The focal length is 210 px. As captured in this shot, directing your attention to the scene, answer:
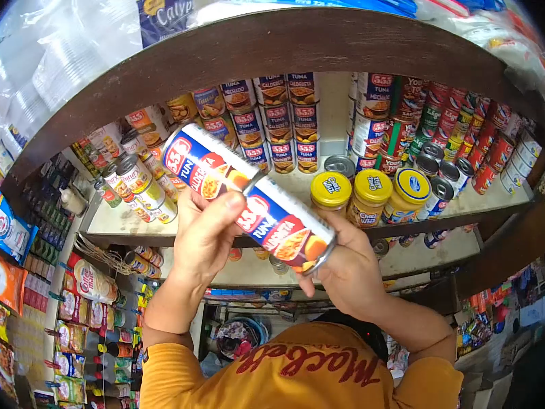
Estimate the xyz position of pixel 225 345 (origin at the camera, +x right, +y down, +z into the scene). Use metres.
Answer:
(-0.293, 0.906, 1.089)

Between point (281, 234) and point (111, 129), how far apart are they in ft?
1.24

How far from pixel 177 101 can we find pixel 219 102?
0.249ft

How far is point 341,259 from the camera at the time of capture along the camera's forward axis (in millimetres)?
178

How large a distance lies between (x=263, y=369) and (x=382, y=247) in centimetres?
41.5

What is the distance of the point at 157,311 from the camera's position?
24.3cm

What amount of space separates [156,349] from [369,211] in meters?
0.38

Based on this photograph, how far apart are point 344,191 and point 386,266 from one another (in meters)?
0.51

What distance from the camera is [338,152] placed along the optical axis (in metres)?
0.45

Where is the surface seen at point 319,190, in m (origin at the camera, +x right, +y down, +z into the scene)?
(0.066, -0.020, 0.291)

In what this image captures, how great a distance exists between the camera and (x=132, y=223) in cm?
44.3

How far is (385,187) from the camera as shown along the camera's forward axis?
274 mm

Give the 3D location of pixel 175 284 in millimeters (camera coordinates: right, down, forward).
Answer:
(-110, 91, 207)

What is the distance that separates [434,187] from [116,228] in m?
0.72

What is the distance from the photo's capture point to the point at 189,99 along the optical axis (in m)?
0.31

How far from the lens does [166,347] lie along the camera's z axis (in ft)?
0.70

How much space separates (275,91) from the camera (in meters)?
0.29

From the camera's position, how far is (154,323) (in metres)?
0.25

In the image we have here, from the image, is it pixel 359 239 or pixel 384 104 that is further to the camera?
pixel 384 104
